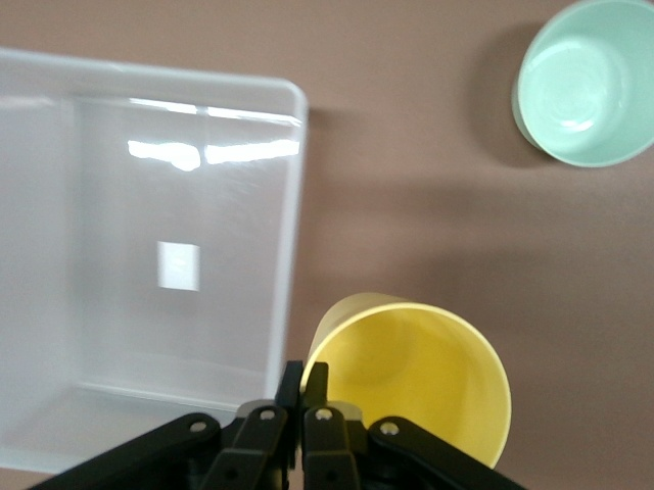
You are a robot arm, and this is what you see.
the cup @ (409, 383) distance from pixel (343, 425) (inches) = 4.4
